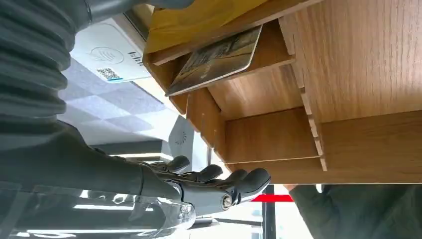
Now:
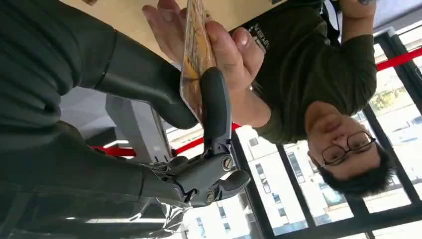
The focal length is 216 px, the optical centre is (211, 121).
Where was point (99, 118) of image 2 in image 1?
[152, 129]
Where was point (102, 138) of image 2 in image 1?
[149, 145]
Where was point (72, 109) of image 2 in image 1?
[137, 116]
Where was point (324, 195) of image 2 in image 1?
out of view
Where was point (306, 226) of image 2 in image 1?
out of view
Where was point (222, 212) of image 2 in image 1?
out of view
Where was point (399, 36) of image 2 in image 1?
out of view
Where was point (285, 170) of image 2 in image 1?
out of view
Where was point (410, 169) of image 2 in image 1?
out of view
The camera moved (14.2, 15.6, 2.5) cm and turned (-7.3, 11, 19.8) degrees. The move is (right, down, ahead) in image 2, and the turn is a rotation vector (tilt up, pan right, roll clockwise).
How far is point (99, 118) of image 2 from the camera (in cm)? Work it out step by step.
Match in image 1: (152, 129)
Lens distortion: small
Corrected for the turn = (152, 129) rotated by (7.3, -11, -19.8) degrees = (107, 130)
Shift in y = 130 - 118 = 12 px
Pixels from centre = 130 - 121 = 9 px
Depth = (focal length * move down - pixels from centre * move ahead) / shift = (216 * 15.6 - 9 * 2.5) / 12 = (3369.6 - 22.5) / 12 = 3347.1 / 12 = 278.9 cm
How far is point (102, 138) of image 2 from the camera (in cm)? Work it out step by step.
Match in image 1: (149, 145)
Lens distortion: small
Corrected for the turn = (149, 145) rotated by (7.3, -11, -19.8) degrees = (111, 147)
Shift in x = 111 - 102 = 9 px, too small to triangulate
Depth ~ 336.0 cm
